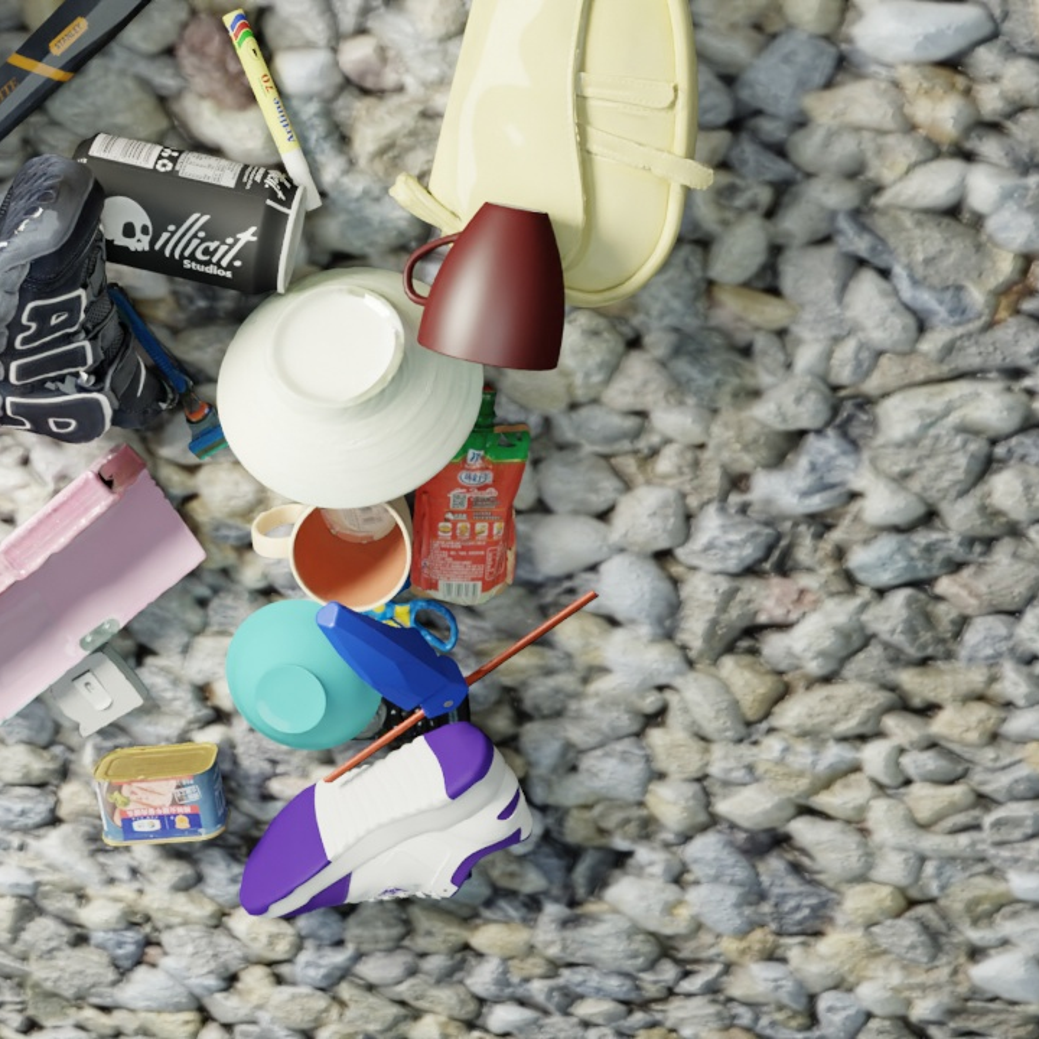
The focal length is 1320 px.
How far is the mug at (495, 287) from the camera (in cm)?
80.0
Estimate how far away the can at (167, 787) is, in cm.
102.8
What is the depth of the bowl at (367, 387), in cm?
84.8
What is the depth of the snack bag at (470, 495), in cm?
92.8
